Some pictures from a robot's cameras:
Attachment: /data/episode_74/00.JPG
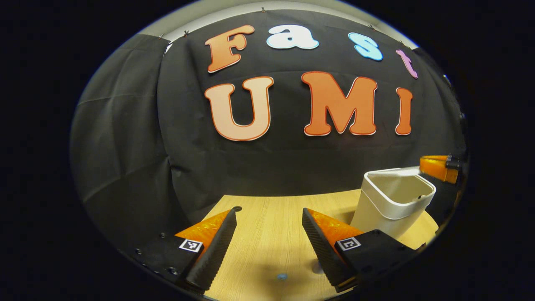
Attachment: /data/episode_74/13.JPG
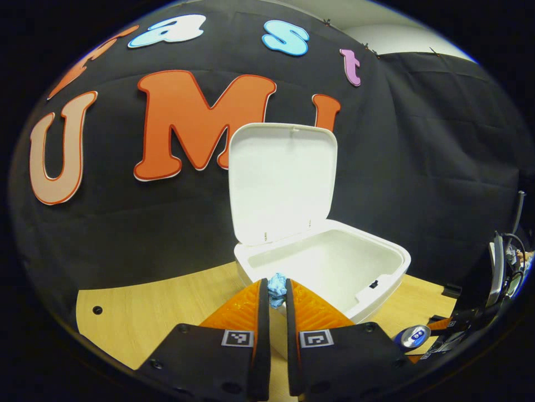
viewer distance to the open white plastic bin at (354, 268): 292 mm
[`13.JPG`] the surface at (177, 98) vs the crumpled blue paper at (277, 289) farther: The surface at (177, 98)
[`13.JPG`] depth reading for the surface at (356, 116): 600 mm
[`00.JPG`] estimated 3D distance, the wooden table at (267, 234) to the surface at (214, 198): 420 mm
